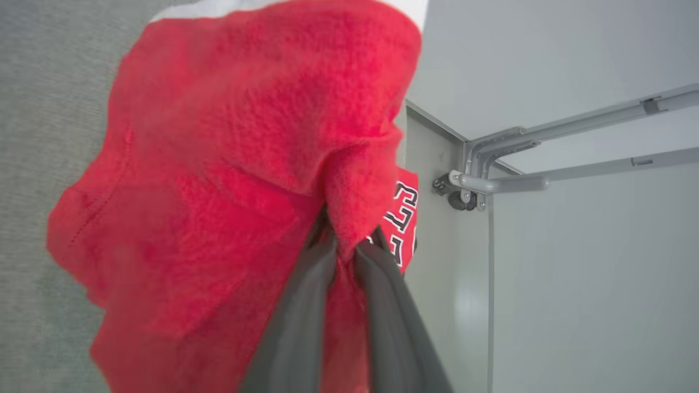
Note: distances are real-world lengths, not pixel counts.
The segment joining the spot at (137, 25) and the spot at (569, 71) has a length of 65 cm.
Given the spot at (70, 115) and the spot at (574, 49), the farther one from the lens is the spot at (574, 49).
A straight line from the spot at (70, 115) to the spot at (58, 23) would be 6 cm long.
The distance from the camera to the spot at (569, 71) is 49 cm.
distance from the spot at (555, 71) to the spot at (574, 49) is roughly 4 cm
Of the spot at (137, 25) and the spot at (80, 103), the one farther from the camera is the spot at (137, 25).
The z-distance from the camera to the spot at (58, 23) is 15 cm.
